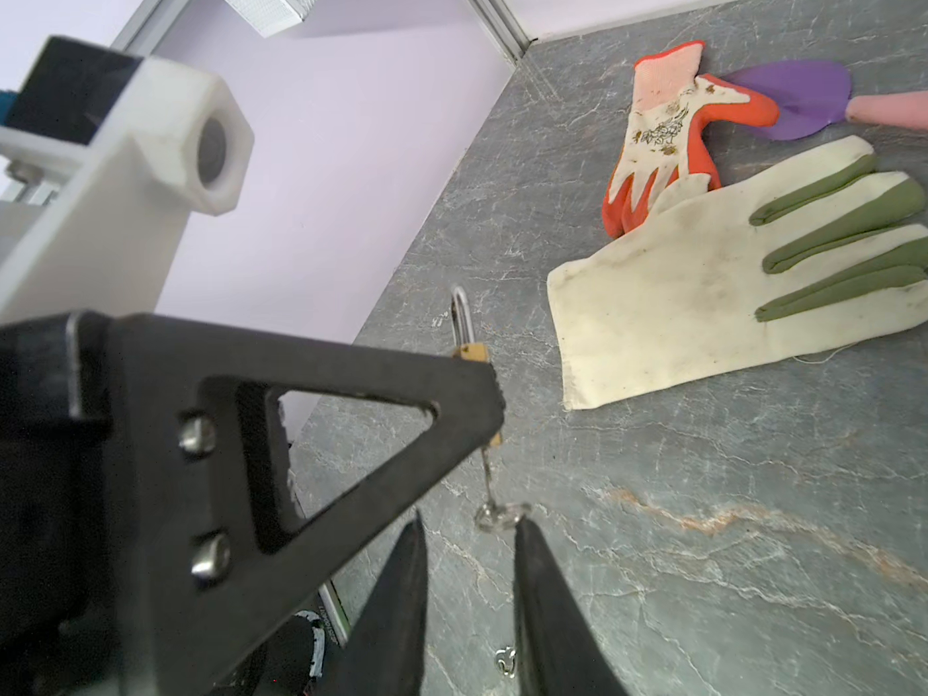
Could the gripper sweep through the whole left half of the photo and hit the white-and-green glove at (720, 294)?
no
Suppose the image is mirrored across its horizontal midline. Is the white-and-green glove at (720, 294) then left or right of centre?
right
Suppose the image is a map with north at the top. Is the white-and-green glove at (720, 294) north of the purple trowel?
no
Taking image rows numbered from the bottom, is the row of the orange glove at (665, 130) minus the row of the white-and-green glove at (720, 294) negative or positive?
positive
